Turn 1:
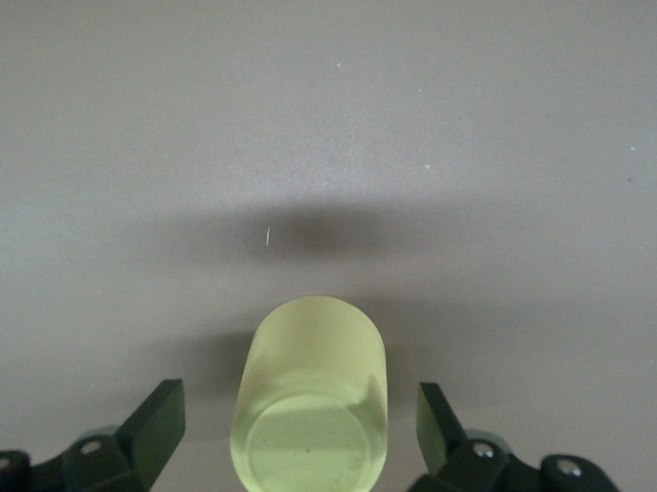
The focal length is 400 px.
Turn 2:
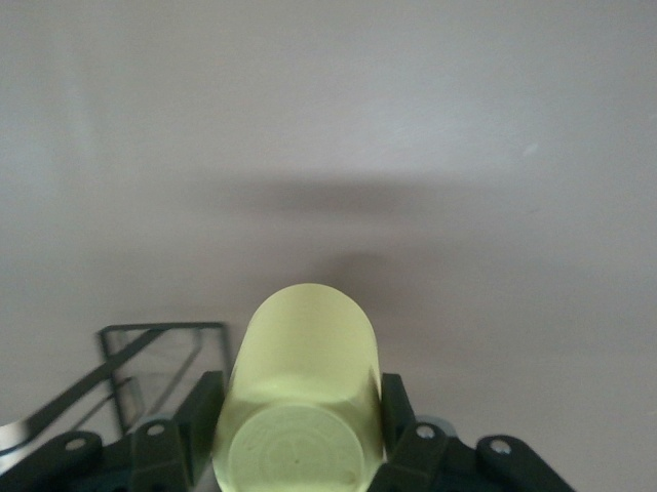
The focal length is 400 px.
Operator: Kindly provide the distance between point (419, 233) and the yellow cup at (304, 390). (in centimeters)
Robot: 24.4 cm
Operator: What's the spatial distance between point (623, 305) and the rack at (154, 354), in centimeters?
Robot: 43.5 cm
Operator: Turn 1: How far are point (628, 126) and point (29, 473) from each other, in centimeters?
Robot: 28.9 cm
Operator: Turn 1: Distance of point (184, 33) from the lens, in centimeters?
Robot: 20.5 cm
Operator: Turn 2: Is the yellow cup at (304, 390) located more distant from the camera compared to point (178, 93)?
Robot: No
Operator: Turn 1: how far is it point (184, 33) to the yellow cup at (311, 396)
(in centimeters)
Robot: 19.1 cm
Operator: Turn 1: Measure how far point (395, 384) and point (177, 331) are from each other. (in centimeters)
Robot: 12.6 cm
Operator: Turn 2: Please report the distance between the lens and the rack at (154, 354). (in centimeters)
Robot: 39.6 cm
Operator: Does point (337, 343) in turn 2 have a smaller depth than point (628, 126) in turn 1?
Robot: Yes
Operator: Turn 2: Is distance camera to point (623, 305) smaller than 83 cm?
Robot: Yes
